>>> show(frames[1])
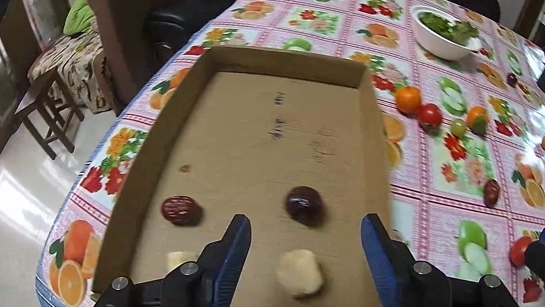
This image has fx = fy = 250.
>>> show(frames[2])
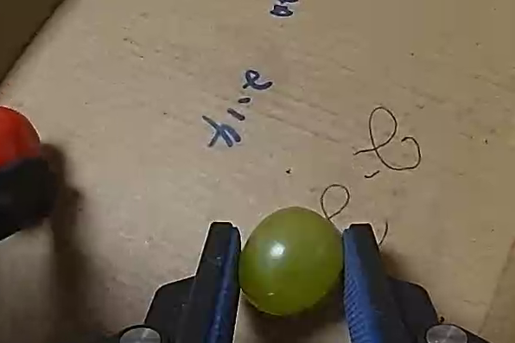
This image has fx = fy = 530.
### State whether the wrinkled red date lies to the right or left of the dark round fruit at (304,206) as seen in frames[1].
left

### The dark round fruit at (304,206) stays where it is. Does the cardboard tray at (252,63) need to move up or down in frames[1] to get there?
down

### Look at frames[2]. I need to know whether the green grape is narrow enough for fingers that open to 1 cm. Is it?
No.

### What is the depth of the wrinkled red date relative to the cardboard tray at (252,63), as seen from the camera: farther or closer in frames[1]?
closer

